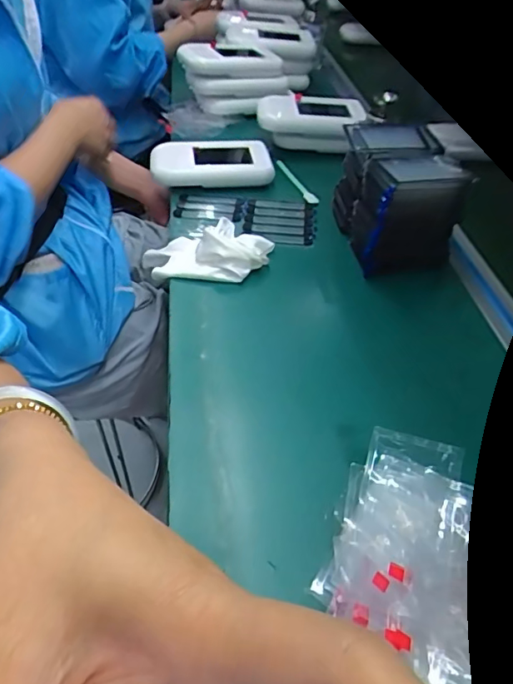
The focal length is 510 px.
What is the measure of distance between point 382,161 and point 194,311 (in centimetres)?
23.4

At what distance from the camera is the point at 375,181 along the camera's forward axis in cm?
50.2

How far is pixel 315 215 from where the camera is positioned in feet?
2.03

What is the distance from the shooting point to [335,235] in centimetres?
58.3

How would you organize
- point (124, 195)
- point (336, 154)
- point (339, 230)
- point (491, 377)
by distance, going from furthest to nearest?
1. point (124, 195)
2. point (336, 154)
3. point (339, 230)
4. point (491, 377)

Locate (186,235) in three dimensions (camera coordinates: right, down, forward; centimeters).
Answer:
(-7.8, -11.8, 56.4)

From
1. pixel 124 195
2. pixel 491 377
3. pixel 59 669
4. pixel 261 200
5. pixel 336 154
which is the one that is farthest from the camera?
pixel 124 195

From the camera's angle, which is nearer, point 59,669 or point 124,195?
point 59,669

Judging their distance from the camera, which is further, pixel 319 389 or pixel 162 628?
pixel 319 389

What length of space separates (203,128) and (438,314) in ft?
1.59

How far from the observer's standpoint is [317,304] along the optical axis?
0.53 meters

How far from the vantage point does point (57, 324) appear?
69.0cm

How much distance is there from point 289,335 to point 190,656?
1.338 feet

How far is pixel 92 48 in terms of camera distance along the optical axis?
881 mm

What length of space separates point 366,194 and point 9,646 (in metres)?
0.50

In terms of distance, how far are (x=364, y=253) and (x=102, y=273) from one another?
406 millimetres

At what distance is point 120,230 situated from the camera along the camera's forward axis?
82.2 centimetres

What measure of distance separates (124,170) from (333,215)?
1.386ft

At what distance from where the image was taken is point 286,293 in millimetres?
531

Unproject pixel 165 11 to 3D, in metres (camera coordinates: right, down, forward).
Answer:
(-0.210, -0.764, 1.178)

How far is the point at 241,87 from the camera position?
2.619ft

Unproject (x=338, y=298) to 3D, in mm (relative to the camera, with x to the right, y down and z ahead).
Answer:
(85, -46, 532)

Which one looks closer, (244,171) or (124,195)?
(244,171)
